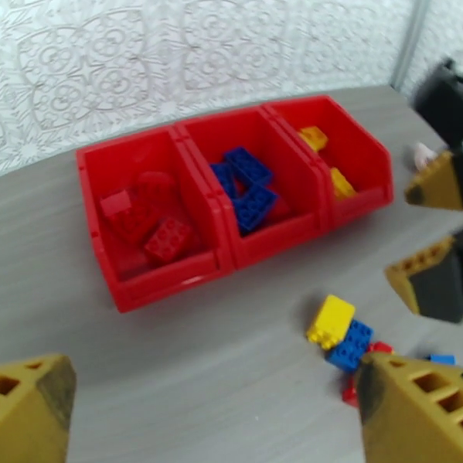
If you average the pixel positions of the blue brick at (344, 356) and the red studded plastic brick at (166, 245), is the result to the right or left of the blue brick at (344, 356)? Left.
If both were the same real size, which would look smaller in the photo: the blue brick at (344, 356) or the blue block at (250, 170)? The blue block.
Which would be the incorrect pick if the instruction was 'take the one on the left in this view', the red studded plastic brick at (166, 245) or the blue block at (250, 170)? The blue block.
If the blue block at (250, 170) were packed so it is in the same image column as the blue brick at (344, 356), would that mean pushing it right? Yes.
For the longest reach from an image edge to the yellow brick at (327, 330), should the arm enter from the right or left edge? Left.
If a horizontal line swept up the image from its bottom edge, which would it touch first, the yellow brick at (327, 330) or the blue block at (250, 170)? The yellow brick.
